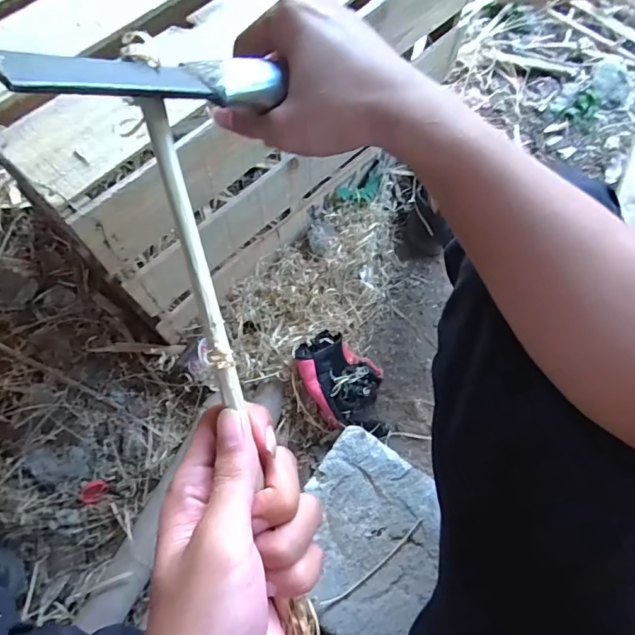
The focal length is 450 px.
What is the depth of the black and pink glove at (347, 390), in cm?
62.0
